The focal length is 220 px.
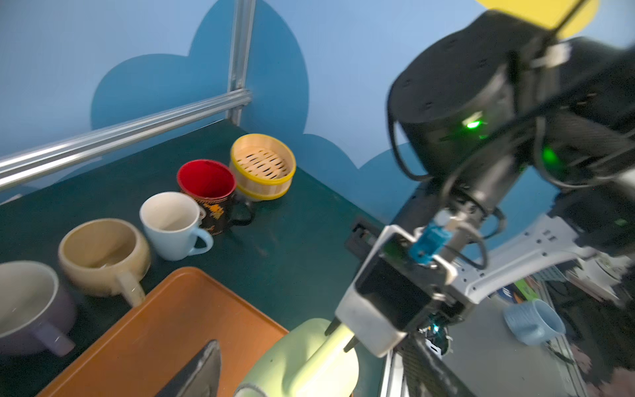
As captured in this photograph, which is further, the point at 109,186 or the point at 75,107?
the point at 109,186

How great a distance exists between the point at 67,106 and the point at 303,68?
0.499 metres

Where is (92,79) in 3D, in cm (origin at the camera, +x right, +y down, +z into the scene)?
(-38.6, -22.4, 38.9)

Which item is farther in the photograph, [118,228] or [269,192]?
[269,192]

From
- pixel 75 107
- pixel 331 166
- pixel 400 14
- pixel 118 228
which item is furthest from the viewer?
pixel 331 166

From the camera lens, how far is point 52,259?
342 mm

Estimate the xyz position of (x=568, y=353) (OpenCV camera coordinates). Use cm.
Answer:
(73.5, 36.9, 63.4)

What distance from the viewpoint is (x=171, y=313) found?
1.177 feet

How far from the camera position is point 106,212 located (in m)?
0.412

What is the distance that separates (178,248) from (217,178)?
0.506ft

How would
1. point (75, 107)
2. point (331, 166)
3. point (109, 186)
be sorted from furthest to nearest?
1. point (331, 166)
2. point (109, 186)
3. point (75, 107)

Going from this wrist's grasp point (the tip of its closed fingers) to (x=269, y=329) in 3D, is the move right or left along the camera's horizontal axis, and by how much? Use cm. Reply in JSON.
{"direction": "left", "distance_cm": 7.9}

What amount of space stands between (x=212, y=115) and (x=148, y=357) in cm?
58.1

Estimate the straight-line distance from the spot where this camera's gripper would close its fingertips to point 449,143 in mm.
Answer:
133

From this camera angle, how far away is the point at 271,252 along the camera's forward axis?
495 millimetres

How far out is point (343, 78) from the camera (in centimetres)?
58.8

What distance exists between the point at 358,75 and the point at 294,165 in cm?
27.3

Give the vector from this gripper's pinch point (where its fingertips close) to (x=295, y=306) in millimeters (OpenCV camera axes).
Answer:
(-35, 119, 349)

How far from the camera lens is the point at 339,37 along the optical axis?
54.6cm

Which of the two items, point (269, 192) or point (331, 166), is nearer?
point (269, 192)

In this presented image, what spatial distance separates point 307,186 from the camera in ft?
2.226

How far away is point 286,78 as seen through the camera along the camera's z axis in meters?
0.645

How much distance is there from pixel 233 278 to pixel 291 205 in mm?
240

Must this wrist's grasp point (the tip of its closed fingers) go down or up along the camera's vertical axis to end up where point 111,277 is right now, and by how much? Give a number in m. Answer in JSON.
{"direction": "down", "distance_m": 0.027}

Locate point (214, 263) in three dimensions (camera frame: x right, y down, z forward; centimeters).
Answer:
(-19.3, 8.8, 43.3)

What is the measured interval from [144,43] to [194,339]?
1.694 feet

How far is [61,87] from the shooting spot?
362mm
